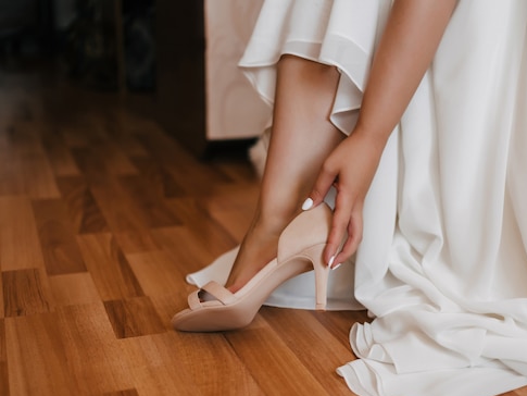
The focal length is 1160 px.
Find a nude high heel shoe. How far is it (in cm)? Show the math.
Position in the image: (265, 280)
Opposite edges: (184, 331), (331, 218)
Size in the image = √((331 − 184)² + (331 − 218)²) = 185 px
True size ≈ 21.0 cm
Distance from the camera = focal length × true size / size in the image = 1160 × 21.0 / 185 = 131.7 cm
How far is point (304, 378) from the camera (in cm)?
125.8
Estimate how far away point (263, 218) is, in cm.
136.3
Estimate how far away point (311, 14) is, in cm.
135.8
